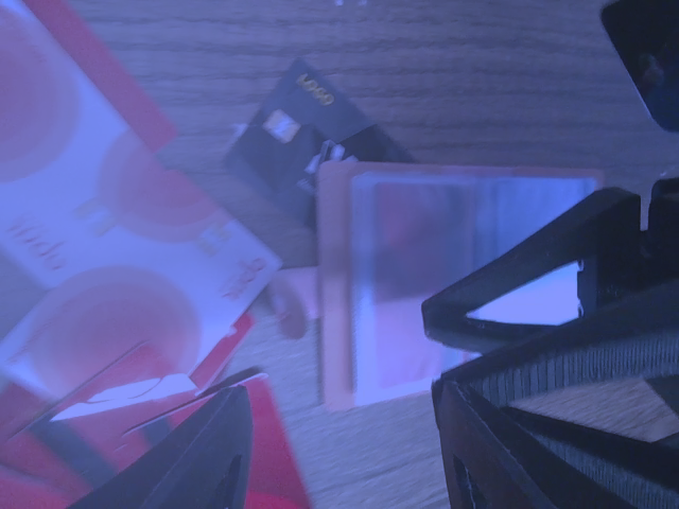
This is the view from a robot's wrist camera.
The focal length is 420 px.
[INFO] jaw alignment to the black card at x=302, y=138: left: 1.7 cm and up: 4.5 cm
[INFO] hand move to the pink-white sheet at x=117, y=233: left: 7.9 cm, up: 1.9 cm and forward: 6.1 cm
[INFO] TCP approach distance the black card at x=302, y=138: 9.8 cm
